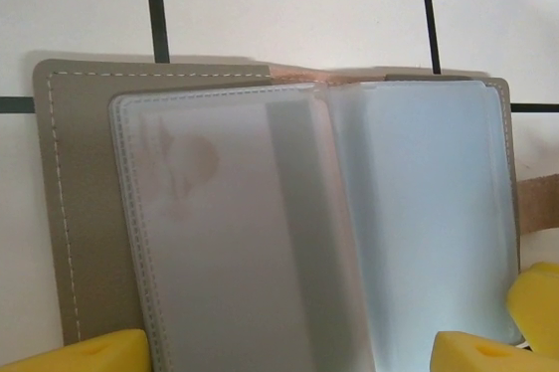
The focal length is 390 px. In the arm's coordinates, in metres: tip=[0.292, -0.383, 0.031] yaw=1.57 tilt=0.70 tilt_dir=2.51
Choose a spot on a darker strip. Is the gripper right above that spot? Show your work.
Darker strip: at (292, 234)
Spot straight below the gripper: (275, 340)
Error right in the picture ≈ 0.005 m
Error up in the picture ≈ 0.027 m
Picture right, in the arm's axes = (cos(yaw), sin(yaw)) = (cos(1.57), sin(1.57)) = (0.001, 1.000)
Picture up, in the arm's axes = (-sin(yaw), cos(yaw)) = (-1.000, 0.001)
Move = error right · picture right + error up · picture up = 0.005 · (0.001, 1.000) + 0.027 · (-1.000, 0.001) = (-0.027, 0.005) m
Goal = tip + move = (0.292, -0.383) + (-0.027, 0.005) = (0.265, -0.378) m
Length of the move = √((-0.027)² + 0.005²) = 0.027 m
Lined up (within 0.02 m)? 0.027 ≥ 0.02, so no
